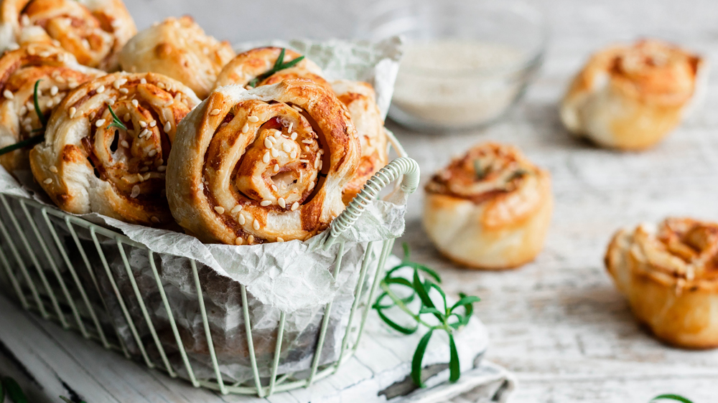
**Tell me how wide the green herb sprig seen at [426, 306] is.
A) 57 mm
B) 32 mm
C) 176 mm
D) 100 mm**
B

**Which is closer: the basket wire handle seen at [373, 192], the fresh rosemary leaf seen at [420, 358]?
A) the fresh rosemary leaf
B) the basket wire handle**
B

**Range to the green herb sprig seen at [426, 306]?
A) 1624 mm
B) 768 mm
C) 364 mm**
C

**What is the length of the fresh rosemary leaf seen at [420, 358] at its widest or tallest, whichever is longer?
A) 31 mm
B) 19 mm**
B

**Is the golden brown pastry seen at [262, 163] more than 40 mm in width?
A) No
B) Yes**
B

